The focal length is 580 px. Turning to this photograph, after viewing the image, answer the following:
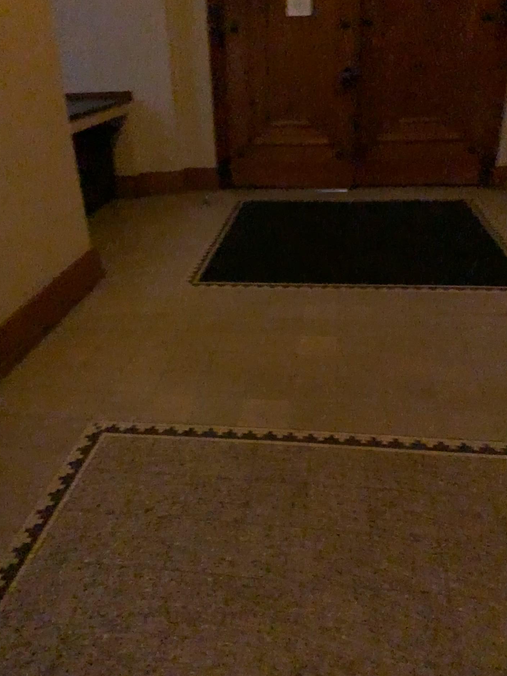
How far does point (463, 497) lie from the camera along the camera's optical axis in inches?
74.7

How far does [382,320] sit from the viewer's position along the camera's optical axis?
308cm

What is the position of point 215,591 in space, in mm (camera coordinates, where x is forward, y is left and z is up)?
(1607, 104, -705)

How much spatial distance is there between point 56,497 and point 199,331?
1291 millimetres

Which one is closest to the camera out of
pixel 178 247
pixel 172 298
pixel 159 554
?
pixel 159 554

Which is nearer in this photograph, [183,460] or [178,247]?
[183,460]

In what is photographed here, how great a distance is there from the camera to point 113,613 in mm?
1559

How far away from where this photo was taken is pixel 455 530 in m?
1.78

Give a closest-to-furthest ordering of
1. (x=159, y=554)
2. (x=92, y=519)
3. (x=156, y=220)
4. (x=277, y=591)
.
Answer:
1. (x=277, y=591)
2. (x=159, y=554)
3. (x=92, y=519)
4. (x=156, y=220)

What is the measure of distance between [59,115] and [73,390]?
161cm

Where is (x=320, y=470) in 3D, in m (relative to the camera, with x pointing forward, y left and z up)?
(2.04, -0.24, -0.47)

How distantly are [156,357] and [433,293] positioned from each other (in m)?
1.68

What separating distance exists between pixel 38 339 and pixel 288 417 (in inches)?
56.8

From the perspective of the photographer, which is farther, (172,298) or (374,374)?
(172,298)

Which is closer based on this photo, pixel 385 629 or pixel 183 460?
pixel 385 629

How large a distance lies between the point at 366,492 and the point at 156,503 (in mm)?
701

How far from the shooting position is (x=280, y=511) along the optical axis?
73.7 inches

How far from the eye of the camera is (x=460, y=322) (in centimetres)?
303

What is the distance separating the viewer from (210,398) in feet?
8.14

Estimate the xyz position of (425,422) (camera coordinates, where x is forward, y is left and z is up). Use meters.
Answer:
(2.27, -0.68, -0.33)

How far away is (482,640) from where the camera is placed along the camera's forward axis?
1463 mm

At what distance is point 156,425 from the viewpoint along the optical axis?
2321 millimetres

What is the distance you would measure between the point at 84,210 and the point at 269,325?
2.51 meters
